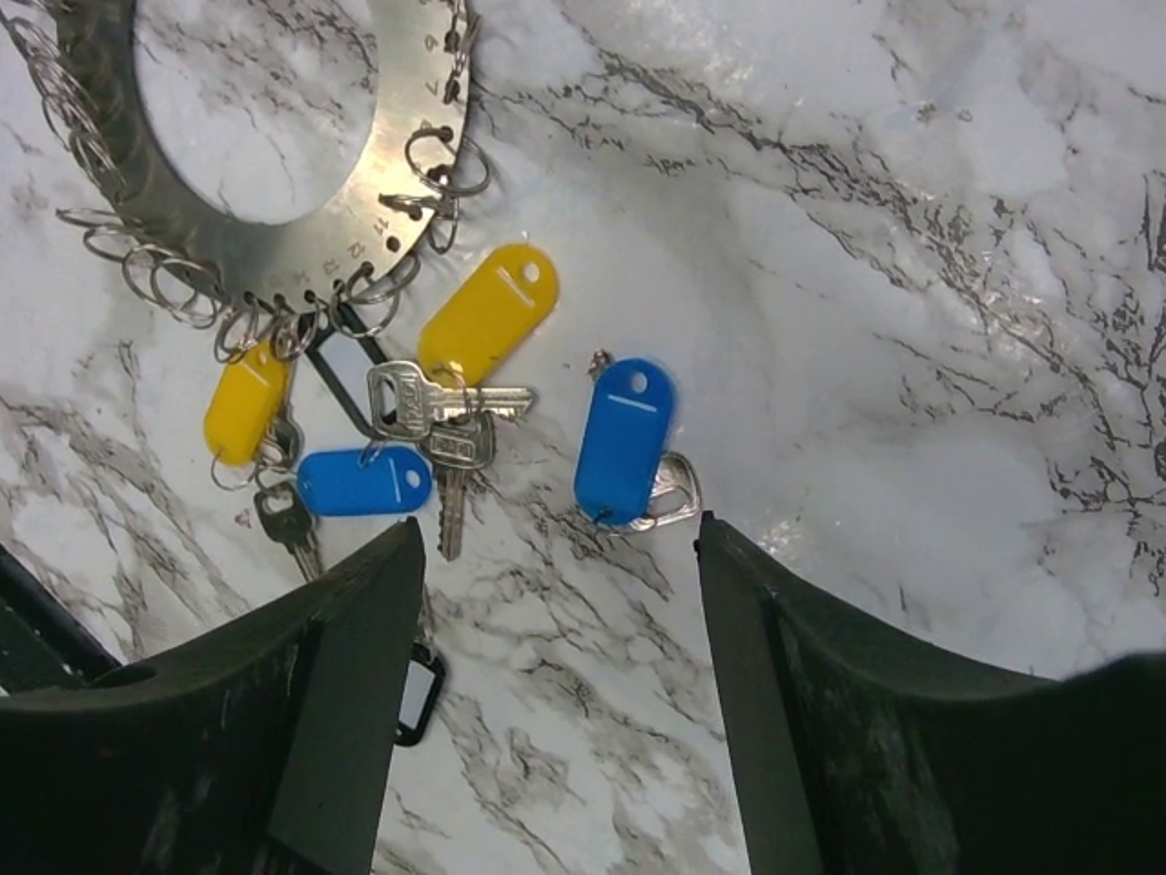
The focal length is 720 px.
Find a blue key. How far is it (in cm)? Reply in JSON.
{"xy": [633, 401], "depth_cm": 19.5}
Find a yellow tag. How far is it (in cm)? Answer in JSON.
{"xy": [507, 296], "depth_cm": 19.8}
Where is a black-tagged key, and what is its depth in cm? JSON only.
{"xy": [427, 666], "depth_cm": 24.3}
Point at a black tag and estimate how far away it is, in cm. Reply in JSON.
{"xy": [341, 360], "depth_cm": 22.1}
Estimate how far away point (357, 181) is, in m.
0.202
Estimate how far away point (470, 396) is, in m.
0.210
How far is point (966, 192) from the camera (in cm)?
16.2
